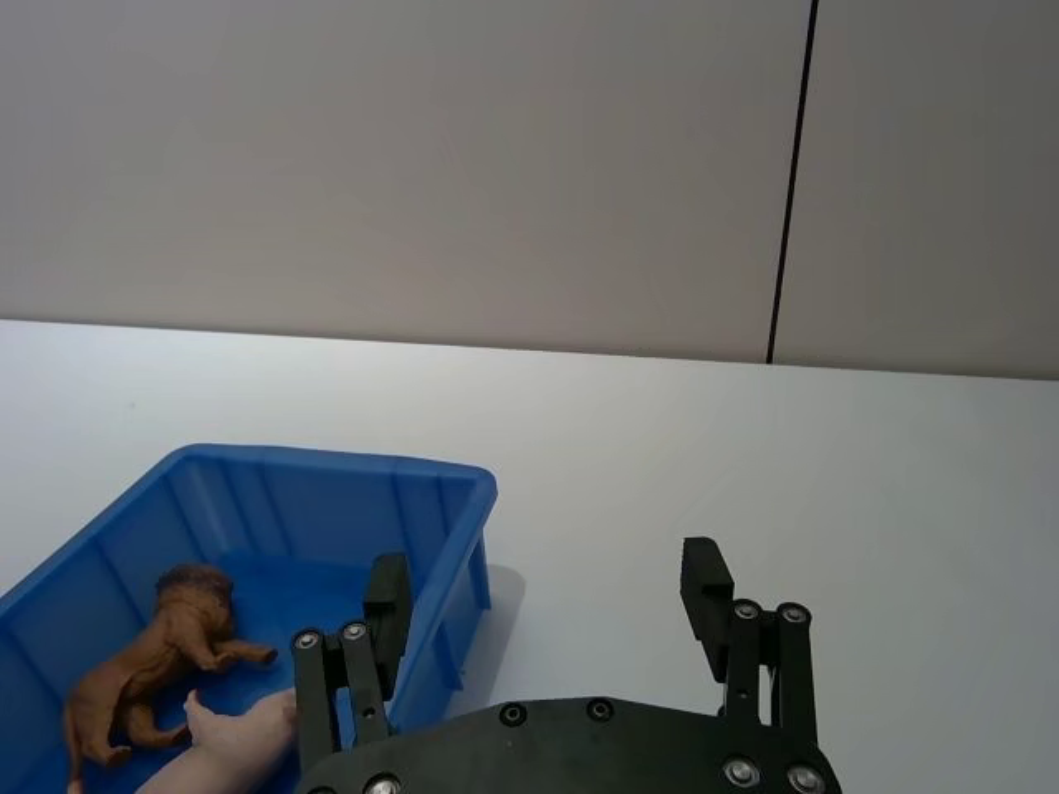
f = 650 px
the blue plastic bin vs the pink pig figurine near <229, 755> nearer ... The pink pig figurine
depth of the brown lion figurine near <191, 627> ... 280mm
